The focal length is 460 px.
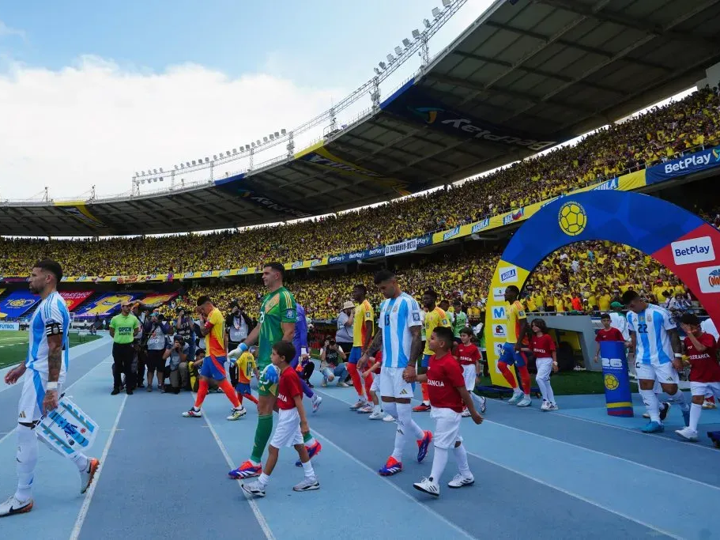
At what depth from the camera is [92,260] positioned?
4858 centimetres

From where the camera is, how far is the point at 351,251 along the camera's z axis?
33.8 meters

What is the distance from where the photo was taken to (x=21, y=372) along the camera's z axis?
4171 millimetres

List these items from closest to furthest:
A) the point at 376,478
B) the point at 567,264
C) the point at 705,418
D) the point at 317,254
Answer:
the point at 376,478, the point at 705,418, the point at 567,264, the point at 317,254

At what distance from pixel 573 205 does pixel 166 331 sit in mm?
8858

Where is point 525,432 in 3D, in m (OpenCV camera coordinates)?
(2.32, 2.27, 6.39)

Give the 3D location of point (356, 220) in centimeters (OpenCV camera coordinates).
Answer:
(-22, -391, 3696)

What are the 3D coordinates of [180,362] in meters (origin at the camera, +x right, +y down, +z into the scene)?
(-4.11, 2.12, 10.77)

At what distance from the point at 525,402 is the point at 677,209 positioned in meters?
4.20

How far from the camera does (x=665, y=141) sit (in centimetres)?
1740

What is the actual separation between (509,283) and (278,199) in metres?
30.7

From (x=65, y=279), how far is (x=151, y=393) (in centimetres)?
4395

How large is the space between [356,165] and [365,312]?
2327 cm

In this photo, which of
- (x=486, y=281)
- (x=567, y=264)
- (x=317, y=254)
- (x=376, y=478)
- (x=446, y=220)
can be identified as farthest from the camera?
(x=317, y=254)

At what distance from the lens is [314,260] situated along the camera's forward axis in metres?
36.1

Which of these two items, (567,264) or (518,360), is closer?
(518,360)

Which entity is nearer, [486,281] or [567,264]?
[567,264]

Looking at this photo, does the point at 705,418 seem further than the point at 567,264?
No

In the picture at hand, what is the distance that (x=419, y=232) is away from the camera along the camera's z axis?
2982 centimetres

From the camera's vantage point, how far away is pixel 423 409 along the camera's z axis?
809 cm

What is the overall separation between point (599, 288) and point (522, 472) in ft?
41.6

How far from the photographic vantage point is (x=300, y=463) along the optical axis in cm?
512

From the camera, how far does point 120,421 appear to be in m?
7.46
